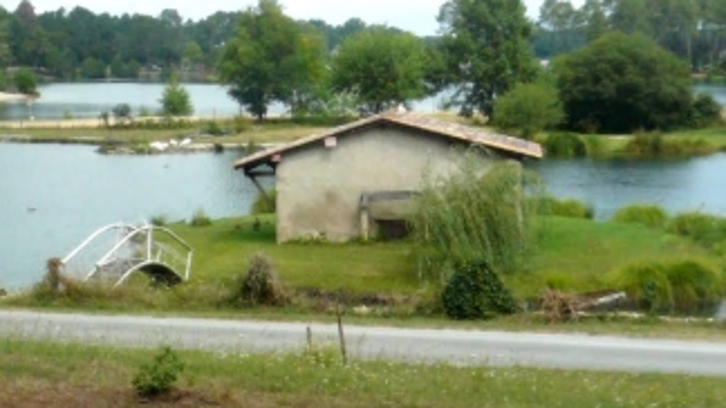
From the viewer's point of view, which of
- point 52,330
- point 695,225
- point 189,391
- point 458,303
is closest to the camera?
point 189,391

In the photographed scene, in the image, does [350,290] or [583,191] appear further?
[583,191]

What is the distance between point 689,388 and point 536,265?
71.9 ft

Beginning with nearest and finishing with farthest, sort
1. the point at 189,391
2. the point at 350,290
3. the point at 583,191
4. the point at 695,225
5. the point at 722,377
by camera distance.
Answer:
1. the point at 189,391
2. the point at 722,377
3. the point at 350,290
4. the point at 695,225
5. the point at 583,191

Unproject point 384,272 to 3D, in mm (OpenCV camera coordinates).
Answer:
(596, 1961, 37434)

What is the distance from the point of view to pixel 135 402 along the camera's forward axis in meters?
11.4

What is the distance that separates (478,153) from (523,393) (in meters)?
26.9

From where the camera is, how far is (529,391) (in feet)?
47.1

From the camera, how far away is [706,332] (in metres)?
25.3

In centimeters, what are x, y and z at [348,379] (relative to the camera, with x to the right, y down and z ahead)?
(-16, 187, 1383)

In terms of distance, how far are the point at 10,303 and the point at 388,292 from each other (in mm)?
10650

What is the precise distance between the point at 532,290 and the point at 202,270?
9.43 m

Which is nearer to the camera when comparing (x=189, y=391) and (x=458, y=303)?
(x=189, y=391)

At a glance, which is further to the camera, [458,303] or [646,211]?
[646,211]

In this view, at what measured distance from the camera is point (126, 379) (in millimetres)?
12825

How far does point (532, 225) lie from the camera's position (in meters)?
39.1

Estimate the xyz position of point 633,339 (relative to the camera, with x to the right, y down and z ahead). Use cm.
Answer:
(479, 240, 2340)

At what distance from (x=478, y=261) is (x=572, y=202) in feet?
80.8

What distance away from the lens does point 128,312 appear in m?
26.5

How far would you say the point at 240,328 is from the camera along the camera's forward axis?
921 inches

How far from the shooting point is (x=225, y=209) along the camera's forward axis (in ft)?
211

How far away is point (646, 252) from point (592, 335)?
16742mm

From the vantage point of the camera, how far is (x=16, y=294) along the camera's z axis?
29297 millimetres
